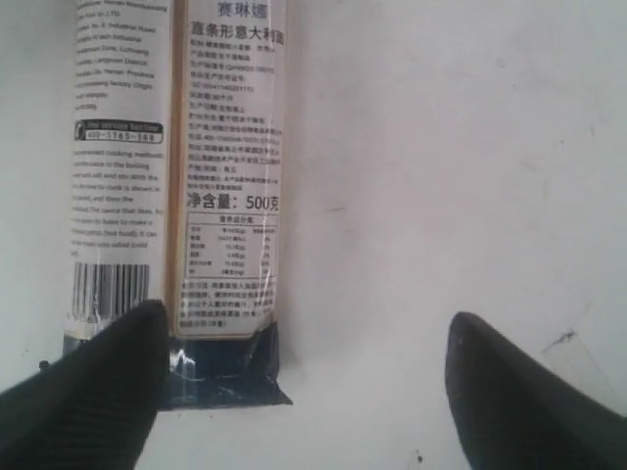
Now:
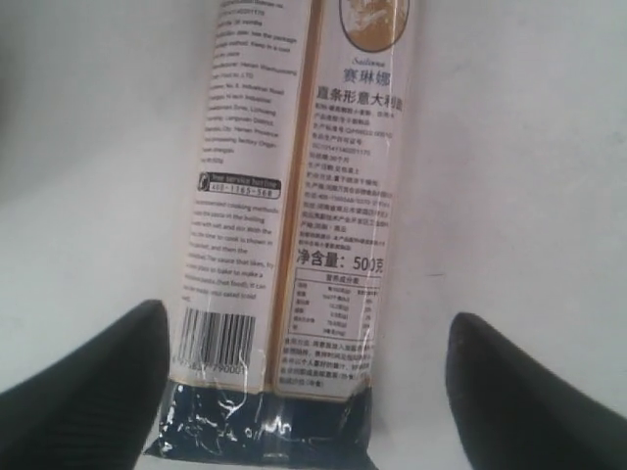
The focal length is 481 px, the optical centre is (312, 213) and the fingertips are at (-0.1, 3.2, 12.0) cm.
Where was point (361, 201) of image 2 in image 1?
[249, 139]
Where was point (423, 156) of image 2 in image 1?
[314, 92]
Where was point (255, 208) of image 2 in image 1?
[137, 154]
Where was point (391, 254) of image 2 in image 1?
[290, 192]
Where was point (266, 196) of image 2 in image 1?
[148, 141]
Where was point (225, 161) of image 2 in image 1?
[98, 106]
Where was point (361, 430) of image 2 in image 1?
[269, 364]
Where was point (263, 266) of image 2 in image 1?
[151, 213]
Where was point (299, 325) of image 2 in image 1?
[195, 269]
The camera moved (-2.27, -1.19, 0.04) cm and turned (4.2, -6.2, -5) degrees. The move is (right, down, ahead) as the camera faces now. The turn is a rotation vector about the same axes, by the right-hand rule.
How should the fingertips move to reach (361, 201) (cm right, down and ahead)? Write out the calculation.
Match in image 1: (249, 139)
Lens distortion: small
Without the rotation = (249, 139) rotated by (-4.2, 6.2, 5) degrees = (307, 172)
Parallax in x = 307 - 361 = -54 px
Pixels from centre = 307 - 312 = -5 px
Depth = (focal length * move right - pixels from centre * move ahead) / parallax = (481 * (-2.27) - (-5) * 0.04) / (-54) = (-1091.87 - (-0.2)) / (-54) = -1091.67 / (-54) = 20.2 cm
Right of the camera = (x - centre x) * depth / focal length = (361 - 312) * 20.2 / 481 = 2.1 cm
Down from the camera = (y - centre y) * depth / focal length = (201 - 213) * 20.2 / 481 = -0.5 cm
From the fingertips = (right, down, depth) - fingertips = (2.1, -0.5, 20.2) - (-0.1, 3.2, 12.0) = (2.2, -3.7, 8.2) cm
Between the fingers? no
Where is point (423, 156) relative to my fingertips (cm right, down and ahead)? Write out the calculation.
Match in image 1: (314, 92)
Lens distortion: small
Without the rotation = (314, 92) rotated by (-4.2, 6.2, 5) degrees = (375, 131)
Parallax in x = 375 - 423 = -48 px
Pixels from centre = 375 - 312 = 63 px
Depth = (focal length * move right - pixels from centre * move ahead) / parallax = (481 * (-2.27) - 63 * 0.04) / (-48) = (-1091.87 - 2.52) / (-48) = -1094.39 / (-48) = 22.8 cm
Right of the camera = (x - centre x) * depth / focal length = (423 - 312) * 22.8 / 481 = 5.3 cm
Down from the camera = (y - centre y) * depth / focal length = (156 - 213) * 22.8 / 481 = -2.7 cm
From the fingertips = (right, down, depth) - fingertips = (5.3, -2.7, 22.8) - (-0.1, 3.2, 12.0) = (5.4, -5.9, 10.8) cm
Between the fingers? no
